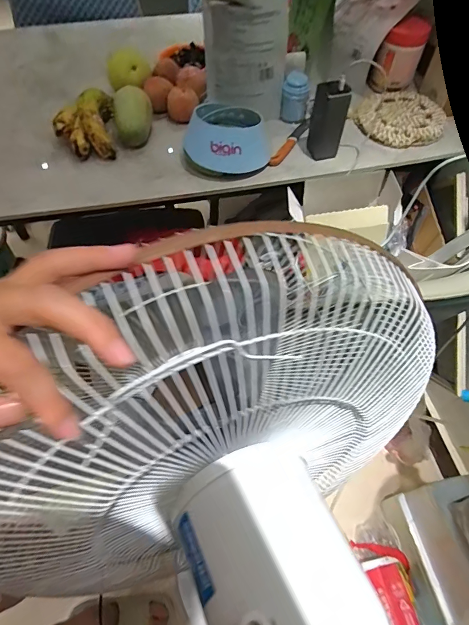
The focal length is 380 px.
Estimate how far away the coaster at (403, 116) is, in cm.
82.7
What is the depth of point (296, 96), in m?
0.795
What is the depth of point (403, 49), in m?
0.802
